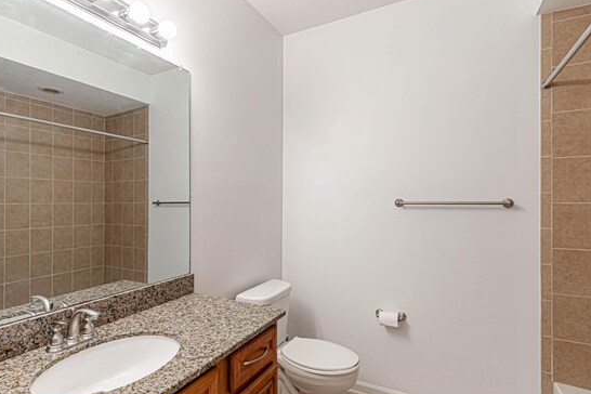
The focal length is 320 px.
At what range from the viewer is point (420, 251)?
1916 mm

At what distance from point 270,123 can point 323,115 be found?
37cm

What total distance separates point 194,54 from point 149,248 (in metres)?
0.97

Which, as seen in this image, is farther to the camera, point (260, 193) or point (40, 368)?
point (260, 193)

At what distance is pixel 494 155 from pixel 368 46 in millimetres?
1009

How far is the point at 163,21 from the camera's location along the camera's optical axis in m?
1.32

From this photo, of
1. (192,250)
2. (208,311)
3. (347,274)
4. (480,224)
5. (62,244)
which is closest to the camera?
(62,244)

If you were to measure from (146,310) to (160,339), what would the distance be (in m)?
0.26

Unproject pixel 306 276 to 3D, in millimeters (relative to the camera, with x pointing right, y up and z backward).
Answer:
(76, -569, -2248)

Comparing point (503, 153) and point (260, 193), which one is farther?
point (260, 193)

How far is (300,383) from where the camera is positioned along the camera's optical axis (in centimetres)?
157

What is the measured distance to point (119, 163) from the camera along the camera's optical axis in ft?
3.95

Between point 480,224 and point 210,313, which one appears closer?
point 210,313

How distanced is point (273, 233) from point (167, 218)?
0.94 m

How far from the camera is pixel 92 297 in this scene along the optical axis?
1.08 m

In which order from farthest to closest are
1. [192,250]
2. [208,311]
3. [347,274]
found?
[347,274], [192,250], [208,311]

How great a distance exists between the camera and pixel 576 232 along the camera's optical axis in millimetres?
1600

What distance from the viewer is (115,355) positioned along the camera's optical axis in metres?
0.97

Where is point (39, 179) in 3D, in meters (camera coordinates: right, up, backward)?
(-0.83, 0.06, -0.98)

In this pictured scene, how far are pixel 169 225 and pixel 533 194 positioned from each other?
5.98 feet

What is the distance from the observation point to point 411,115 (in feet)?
6.38

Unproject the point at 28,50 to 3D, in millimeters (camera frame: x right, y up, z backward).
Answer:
(-827, 453, -943)

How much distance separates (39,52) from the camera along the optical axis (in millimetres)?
971
